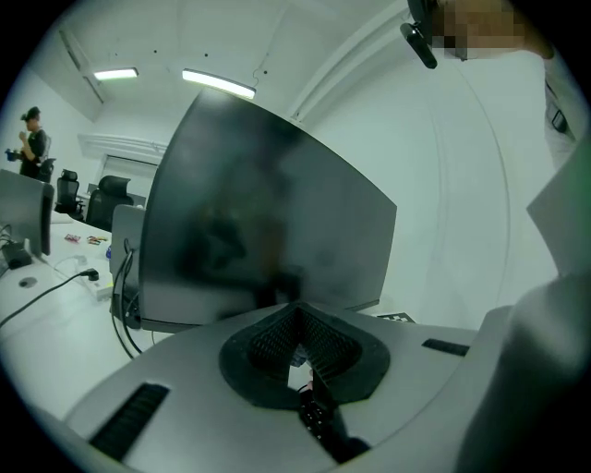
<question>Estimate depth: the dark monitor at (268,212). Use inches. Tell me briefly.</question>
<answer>7.8 inches.</answer>
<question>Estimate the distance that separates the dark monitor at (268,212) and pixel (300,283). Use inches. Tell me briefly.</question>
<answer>About 5.3 inches apart.</answer>
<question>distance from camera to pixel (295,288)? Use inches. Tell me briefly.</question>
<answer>That's 9.4 inches.</answer>
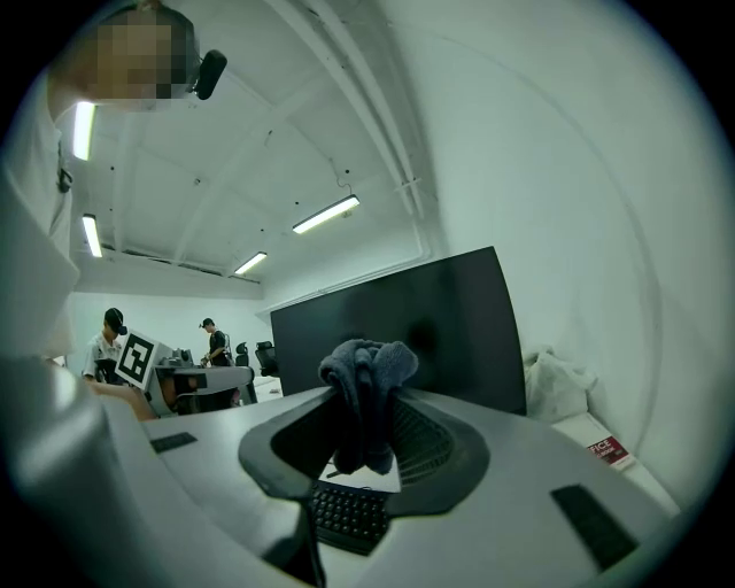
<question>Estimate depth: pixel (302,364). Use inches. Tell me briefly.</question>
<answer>16.9 inches.</answer>
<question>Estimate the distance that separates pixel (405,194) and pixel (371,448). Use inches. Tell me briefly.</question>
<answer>About 112.6 inches apart.</answer>
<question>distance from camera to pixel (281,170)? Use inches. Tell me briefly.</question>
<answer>That's 80.4 inches.</answer>
